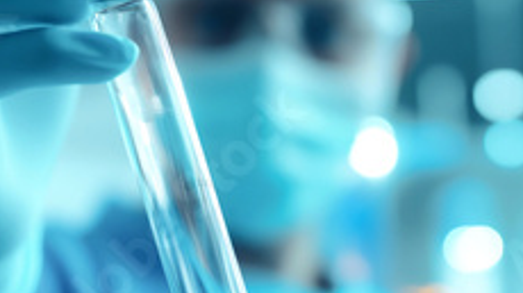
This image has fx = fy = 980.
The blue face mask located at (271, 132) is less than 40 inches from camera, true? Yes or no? Yes
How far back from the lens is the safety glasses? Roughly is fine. 22 inches
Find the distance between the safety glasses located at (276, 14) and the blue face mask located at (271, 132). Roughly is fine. 3 inches
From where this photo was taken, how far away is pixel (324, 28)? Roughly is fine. 23 inches
